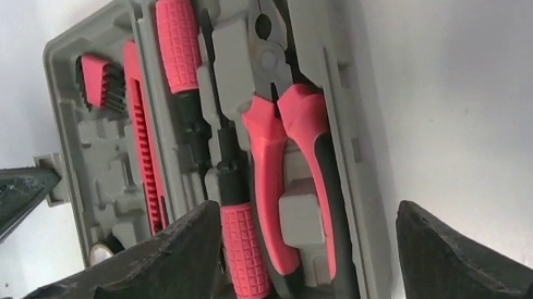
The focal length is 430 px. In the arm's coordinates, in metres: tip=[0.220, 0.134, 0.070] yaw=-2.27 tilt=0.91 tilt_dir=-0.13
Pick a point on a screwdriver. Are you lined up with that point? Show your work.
Screwdriver: pixel (242, 250)
Going straight down, the gripper lands at: (386, 177)
Error right in the picture ≈ -0.071 m
Error up in the picture ≈ -0.044 m
Picture right, in the arm's axes = (cos(yaw), sin(yaw)) = (cos(-2.27), sin(-2.27)) = (-0.644, -0.765)
Picture up, in the arm's axes = (-sin(yaw), cos(yaw)) = (0.765, -0.644)
Move = error right × picture right + error up × picture up = -0.071 × (-0.644, -0.765) + (-0.044) × (0.765, -0.644) = (0.012, 0.083) m
New position = tip + move = (0.220, 0.134) + (0.012, 0.083) = (0.232, 0.217) m
Distance to move = √(0.012² + 0.083²) = 0.084 m
Lined up (within 0.02 m)? 0.084 ≥ 0.02, so no
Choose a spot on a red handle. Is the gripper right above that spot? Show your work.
Red handle: pixel (177, 29)
Going straight down, the gripper lands at: (386, 177)
Error right in the picture ≈ -0.120 m
Error up in the picture ≈ 0.074 m
Picture right, in the arm's axes = (cos(yaw), sin(yaw)) = (cos(-2.27), sin(-2.27)) = (-0.644, -0.765)
Picture up, in the arm's axes = (-sin(yaw), cos(yaw)) = (0.765, -0.644)
Move = error right × picture right + error up × picture up = -0.120 × (-0.644, -0.765) + 0.074 × (0.765, -0.644) = (0.134, 0.044) m
New position = tip + move = (0.220, 0.134) + (0.134, 0.044) = (0.354, 0.178) m
Distance to move = √(0.134² + 0.044²) = 0.141 m
Lined up (within 0.02 m)? 0.141 ≥ 0.02, so no
